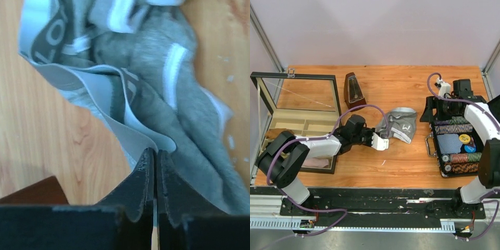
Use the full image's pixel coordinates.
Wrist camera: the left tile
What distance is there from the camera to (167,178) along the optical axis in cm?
9.9

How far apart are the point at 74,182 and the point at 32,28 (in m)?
0.15

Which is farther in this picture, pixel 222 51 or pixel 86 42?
pixel 86 42

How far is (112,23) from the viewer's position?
0.528ft

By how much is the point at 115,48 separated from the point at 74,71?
0.145 ft

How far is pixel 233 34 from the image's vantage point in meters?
0.15

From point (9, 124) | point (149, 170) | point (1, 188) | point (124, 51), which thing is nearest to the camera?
point (149, 170)

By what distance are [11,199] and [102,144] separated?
110 millimetres

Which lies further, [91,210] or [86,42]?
[86,42]

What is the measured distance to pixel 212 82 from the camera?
161 mm

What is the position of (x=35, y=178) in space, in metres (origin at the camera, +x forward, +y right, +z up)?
(0.344, -0.108, -0.064)

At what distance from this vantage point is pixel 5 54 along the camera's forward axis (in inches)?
14.11

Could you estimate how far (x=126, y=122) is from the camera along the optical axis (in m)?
0.16

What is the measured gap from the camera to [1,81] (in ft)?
1.24

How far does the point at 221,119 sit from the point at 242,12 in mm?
61

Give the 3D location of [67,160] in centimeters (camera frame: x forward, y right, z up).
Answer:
(28.9, -5.9, -3.7)

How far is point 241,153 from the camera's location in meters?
0.15
